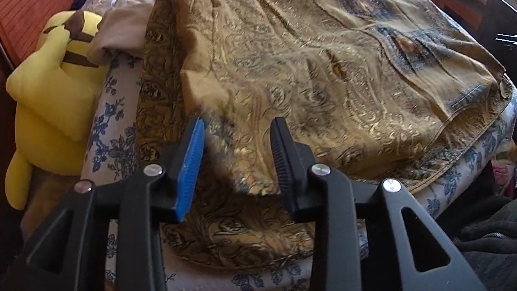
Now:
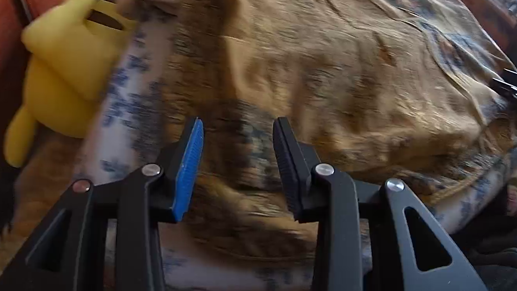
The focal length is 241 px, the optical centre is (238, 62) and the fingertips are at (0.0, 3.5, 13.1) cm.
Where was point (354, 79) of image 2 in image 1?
[309, 96]
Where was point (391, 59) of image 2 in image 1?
[344, 74]
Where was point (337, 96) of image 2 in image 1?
[293, 113]
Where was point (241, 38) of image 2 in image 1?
[201, 72]
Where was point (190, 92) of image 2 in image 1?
[160, 134]
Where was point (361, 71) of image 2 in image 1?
[315, 88]
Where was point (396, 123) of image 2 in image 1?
[350, 137]
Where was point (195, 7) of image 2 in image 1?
[157, 51]
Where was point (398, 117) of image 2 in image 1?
[351, 131]
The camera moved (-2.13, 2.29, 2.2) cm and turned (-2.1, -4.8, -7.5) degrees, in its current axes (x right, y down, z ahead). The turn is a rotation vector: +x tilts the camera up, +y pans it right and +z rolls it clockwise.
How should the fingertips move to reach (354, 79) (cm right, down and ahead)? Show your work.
In image 1: (309, 96)
Lens distortion: too large to triangulate
Estimated depth ≈ 17.4 cm
Right of the camera ≈ 9.2 cm
Down from the camera ≈ 1.3 cm
Offset = (right, down, depth) − fingertips = (9.2, 1.3, 17.4) − (0.0, 3.5, 13.1) = (9.2, -2.2, 4.3) cm
Would closing now pinch that exact spot? no
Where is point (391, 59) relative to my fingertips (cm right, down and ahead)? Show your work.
In image 1: (344, 74)
Lens distortion: too large to triangulate
Estimated depth ≈ 18.6 cm
Right of the camera ≈ 13.8 cm
Down from the camera ≈ -0.3 cm
Offset = (right, down, depth) − fingertips = (13.8, -0.3, 18.6) − (0.0, 3.5, 13.1) = (13.8, -3.8, 5.5) cm
Would closing now pinch that exact spot? no
